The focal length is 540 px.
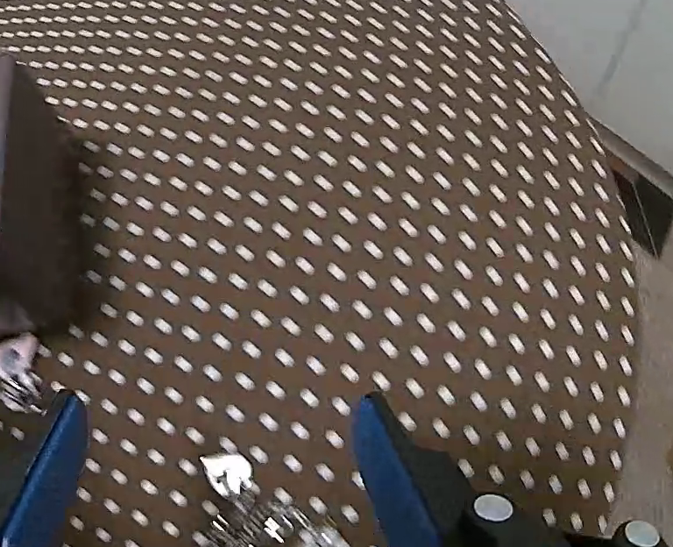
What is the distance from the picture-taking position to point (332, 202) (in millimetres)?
212

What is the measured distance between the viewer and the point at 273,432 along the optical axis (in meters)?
0.18

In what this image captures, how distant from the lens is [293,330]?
0.642 feet

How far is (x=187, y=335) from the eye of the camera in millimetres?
195

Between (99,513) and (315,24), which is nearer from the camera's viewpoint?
(99,513)

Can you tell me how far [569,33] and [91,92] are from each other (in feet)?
2.89

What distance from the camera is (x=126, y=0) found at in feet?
0.85

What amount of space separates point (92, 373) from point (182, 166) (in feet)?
0.31

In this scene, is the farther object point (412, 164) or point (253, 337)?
point (412, 164)

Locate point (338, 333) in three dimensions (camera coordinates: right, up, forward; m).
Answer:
(0.001, -0.021, 0.194)

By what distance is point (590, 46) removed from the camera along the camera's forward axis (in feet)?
2.72

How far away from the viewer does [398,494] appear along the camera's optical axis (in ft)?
0.30

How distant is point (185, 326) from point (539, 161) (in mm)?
161

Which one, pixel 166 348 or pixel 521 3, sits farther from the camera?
pixel 521 3

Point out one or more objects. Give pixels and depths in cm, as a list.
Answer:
- brown polka-dot desk (308, 132): 22.8 cm

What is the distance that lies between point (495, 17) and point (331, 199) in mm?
138

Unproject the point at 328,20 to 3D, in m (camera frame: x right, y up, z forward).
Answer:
(0.000, 0.126, 0.252)

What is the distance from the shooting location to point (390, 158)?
21.9cm
